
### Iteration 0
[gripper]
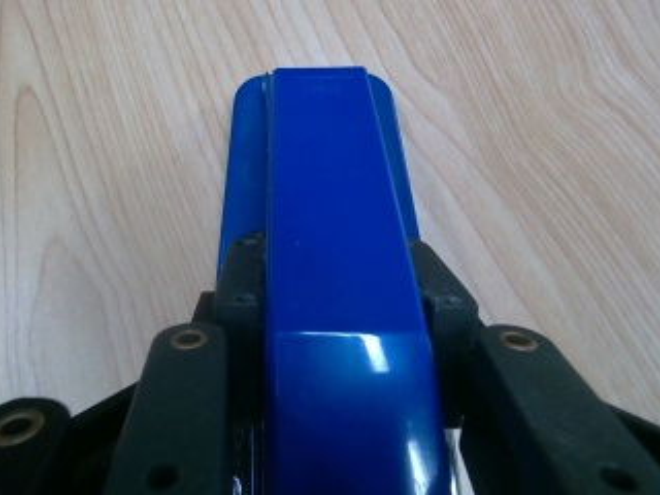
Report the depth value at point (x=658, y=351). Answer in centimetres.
12.5 centimeters

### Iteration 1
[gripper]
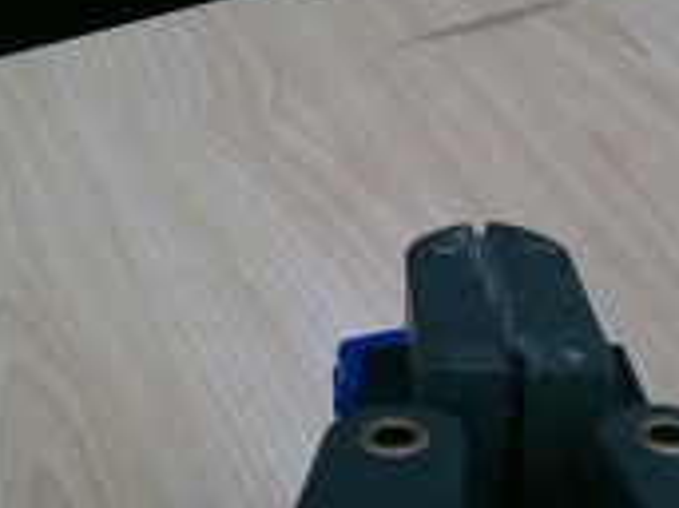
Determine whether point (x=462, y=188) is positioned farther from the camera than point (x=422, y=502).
yep
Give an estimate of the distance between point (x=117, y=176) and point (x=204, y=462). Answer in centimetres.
13.0 centimeters
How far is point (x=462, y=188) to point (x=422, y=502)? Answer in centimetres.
25.9 centimeters

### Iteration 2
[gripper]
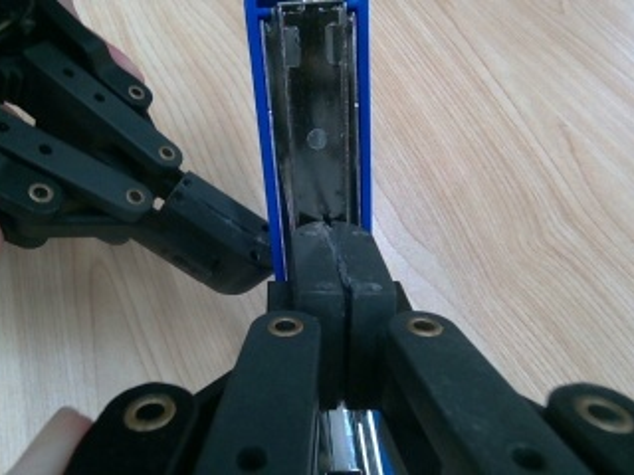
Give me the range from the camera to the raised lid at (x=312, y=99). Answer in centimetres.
8.7 centimeters
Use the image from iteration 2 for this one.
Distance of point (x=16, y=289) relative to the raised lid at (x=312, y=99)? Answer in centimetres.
15.6 centimeters
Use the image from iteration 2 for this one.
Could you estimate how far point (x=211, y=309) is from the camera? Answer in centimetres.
16.9 centimeters
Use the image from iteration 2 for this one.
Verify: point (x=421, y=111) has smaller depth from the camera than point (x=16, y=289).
nope
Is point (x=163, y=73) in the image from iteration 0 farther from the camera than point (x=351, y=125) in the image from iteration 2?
yep
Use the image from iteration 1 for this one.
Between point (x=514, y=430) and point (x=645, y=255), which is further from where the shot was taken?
point (x=645, y=255)
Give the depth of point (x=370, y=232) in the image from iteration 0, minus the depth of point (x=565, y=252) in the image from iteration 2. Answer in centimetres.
-10.0 centimeters
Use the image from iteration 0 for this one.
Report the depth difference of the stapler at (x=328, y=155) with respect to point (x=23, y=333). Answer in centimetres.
-2.2 centimeters
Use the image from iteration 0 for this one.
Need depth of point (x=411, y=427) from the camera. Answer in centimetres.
6.7 centimeters
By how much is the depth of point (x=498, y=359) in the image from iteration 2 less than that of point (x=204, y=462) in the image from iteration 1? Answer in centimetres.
8.3 centimeters
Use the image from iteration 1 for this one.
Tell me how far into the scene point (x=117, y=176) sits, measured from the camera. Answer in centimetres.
33.1 centimeters
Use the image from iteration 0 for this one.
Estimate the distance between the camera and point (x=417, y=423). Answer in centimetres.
6.7 centimeters
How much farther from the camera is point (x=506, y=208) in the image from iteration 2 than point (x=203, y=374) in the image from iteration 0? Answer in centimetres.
13.1 centimeters
